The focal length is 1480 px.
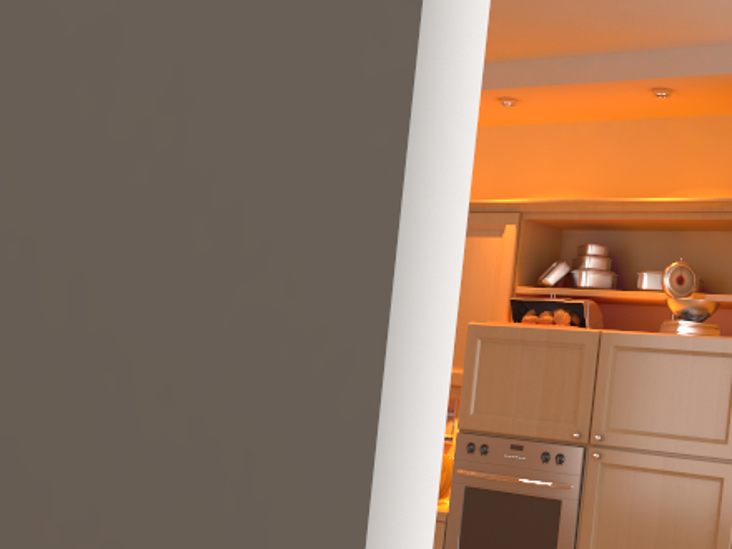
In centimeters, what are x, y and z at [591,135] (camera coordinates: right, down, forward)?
(93, -57, 617)

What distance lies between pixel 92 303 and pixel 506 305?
14.4 ft

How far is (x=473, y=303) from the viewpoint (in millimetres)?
6045

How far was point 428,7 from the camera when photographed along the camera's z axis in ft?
4.49

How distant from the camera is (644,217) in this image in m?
5.61

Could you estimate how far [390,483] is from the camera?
52.9 inches

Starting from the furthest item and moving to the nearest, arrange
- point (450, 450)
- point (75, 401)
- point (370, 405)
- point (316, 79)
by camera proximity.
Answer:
point (450, 450), point (75, 401), point (316, 79), point (370, 405)

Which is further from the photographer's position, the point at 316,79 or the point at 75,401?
the point at 75,401

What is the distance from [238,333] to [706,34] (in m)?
3.89

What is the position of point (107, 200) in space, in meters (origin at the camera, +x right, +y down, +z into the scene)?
(-0.28, -0.08, 1.62)

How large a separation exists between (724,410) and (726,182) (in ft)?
3.73

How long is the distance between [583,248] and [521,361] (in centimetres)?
64

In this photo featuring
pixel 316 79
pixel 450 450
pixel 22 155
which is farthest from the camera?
pixel 450 450

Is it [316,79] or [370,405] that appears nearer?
[370,405]

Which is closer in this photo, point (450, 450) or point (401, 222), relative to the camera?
point (401, 222)

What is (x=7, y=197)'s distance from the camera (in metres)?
1.74

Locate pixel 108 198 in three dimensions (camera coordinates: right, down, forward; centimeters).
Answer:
(-28, -8, 162)

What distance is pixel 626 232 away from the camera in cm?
600

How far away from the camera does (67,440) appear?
1.61m

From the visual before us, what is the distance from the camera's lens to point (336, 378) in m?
1.37

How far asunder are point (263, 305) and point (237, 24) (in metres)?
0.29

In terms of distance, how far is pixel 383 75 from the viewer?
1.38m

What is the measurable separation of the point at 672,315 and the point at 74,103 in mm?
3974
